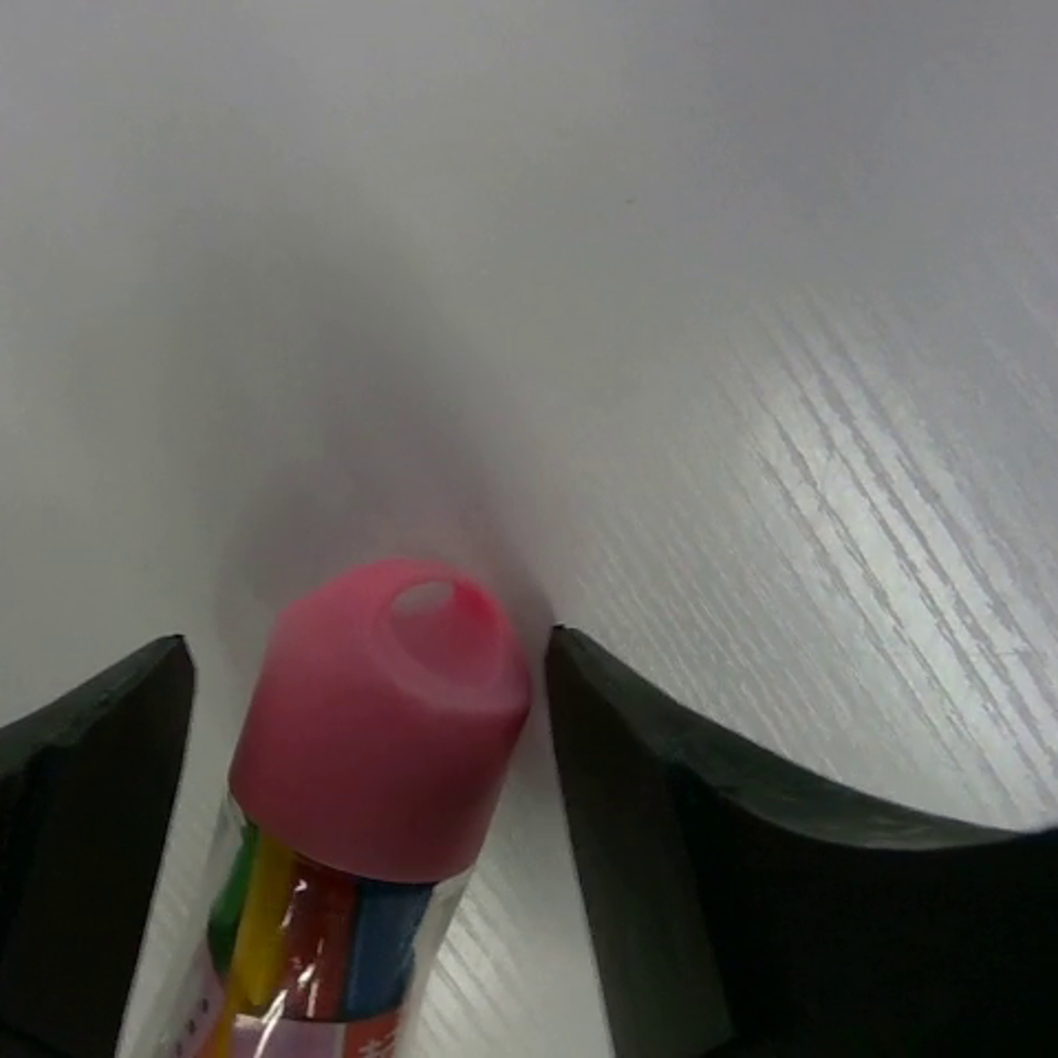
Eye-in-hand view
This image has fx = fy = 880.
What is the longest measurement of the blue pen? Use m. 0.019 metres
What's the z-distance of the blue pen from the camera? Use m. 0.124 metres
